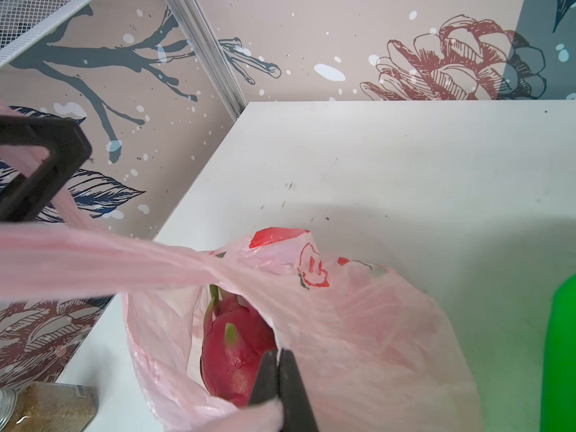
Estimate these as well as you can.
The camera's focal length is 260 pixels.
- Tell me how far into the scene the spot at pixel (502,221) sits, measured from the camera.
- 32.3 cm
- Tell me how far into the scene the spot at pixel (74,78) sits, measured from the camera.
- 41.8 cm
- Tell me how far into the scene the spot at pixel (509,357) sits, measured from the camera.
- 25.7 cm
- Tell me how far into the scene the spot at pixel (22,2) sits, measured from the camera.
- 32.1 cm
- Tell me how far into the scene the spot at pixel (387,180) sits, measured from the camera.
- 40.7 cm
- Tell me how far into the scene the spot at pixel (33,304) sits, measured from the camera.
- 43.0 cm
